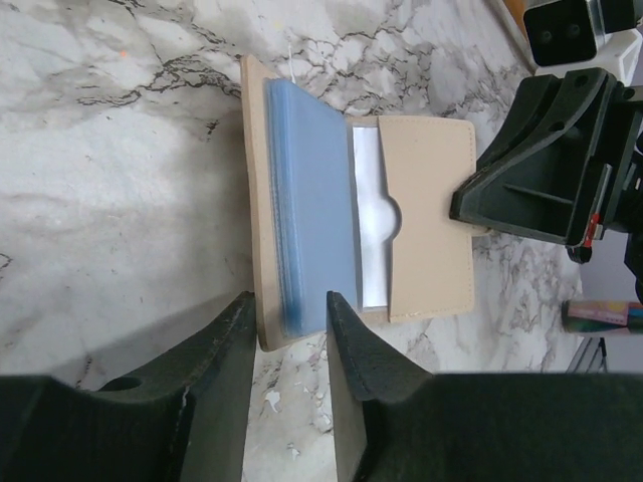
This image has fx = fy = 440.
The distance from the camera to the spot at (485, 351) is 0.352 m.
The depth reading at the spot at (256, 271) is 0.147 m.
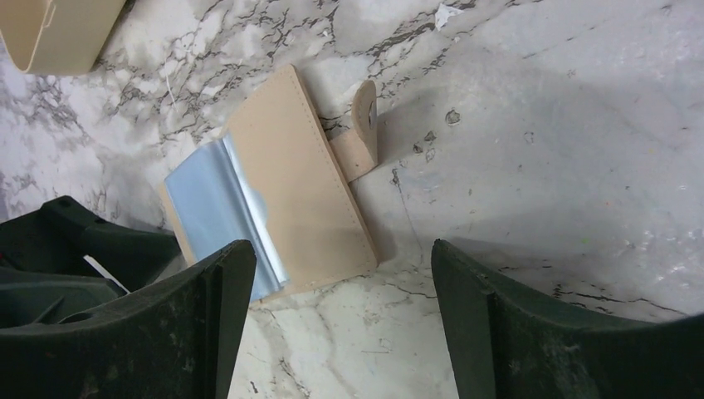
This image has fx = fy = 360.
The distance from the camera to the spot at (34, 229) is 0.269 m.
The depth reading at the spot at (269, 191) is 0.192 m.
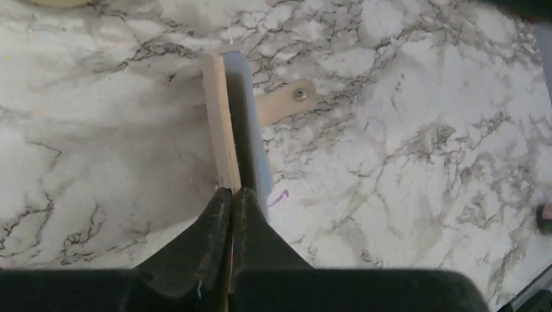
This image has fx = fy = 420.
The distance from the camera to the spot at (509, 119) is 0.561 m.
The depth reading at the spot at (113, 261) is 0.231 m.
